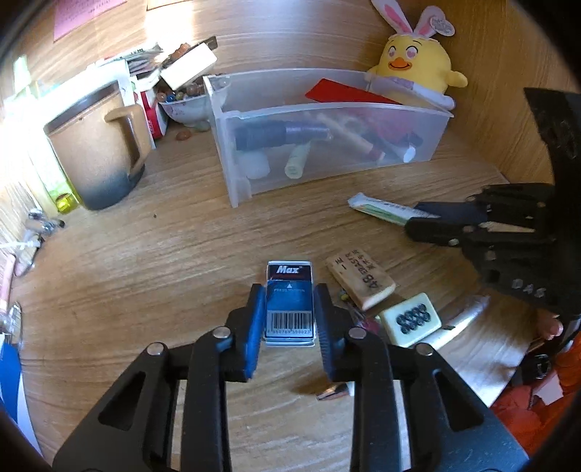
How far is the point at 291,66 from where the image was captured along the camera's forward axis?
31.6cm

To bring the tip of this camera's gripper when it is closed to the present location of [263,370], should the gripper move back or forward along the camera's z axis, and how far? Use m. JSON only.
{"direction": "back", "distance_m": 0.029}

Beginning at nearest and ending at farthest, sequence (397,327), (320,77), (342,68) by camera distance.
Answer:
(397,327) < (320,77) < (342,68)

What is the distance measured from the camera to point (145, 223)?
0.162 metres

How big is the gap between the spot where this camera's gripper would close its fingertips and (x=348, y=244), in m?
0.056

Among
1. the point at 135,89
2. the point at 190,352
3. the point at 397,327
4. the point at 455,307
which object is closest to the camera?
the point at 190,352

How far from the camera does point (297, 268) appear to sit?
0.435 ft

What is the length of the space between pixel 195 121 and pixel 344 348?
1.015 ft

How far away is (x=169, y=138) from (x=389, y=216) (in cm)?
28.8

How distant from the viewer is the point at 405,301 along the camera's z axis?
11.0 centimetres

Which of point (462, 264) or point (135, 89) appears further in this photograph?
point (135, 89)

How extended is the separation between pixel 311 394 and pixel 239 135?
6.17 inches

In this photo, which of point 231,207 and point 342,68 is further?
point 342,68

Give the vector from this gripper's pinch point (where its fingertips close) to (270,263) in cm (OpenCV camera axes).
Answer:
(-1.2, -1.7, 0.4)

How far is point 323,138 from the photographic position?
0.160m

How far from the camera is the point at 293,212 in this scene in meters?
0.173

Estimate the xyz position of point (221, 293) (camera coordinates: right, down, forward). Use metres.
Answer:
(-0.043, 0.036, 0.129)

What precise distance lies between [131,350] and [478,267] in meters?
0.207

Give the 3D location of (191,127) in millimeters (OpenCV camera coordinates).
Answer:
(-140, -151, 268)

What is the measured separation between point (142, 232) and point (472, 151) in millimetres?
502

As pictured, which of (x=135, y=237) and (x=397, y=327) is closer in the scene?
(x=397, y=327)

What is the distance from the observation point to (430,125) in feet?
0.610

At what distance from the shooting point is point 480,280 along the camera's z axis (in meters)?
0.133

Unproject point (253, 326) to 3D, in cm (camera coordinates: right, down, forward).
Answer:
(-1.5, 3.8, 8.6)

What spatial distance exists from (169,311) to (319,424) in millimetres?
110

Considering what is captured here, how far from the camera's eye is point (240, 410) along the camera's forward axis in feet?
0.284

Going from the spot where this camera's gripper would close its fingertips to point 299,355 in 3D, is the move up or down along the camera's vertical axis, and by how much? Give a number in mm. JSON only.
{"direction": "down", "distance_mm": 31}
